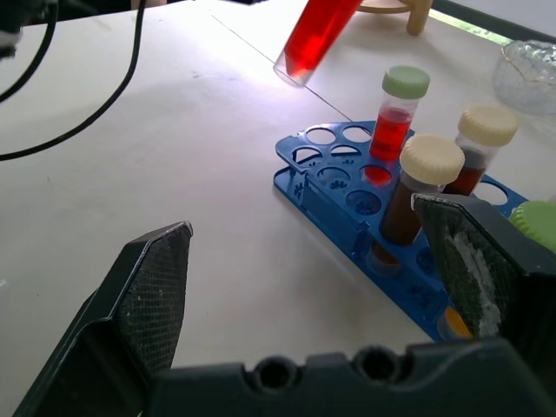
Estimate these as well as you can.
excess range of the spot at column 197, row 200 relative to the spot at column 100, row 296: 25.6cm
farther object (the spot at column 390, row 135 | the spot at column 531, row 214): The spot at column 390, row 135
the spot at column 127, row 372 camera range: 6.3cm
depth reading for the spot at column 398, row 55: 57.8cm
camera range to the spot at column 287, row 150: 29.5cm
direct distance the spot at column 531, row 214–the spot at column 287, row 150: 17.8cm
